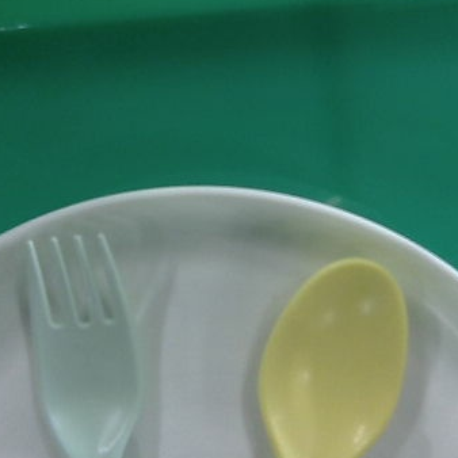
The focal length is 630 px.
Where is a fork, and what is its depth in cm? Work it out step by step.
Position in the image: (84, 347)
Edges: (36, 379), (139, 367)
Size in pixels = √((139 − 36)² + (379 − 367)²) = 104 px
Actual size ≈ 2.5 cm
Depth = focal length × actual size / size in pixels = 630 × 2.5 / 104 = 15.1 cm
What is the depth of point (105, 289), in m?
0.151
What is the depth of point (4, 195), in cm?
15.7
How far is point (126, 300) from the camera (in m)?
0.152
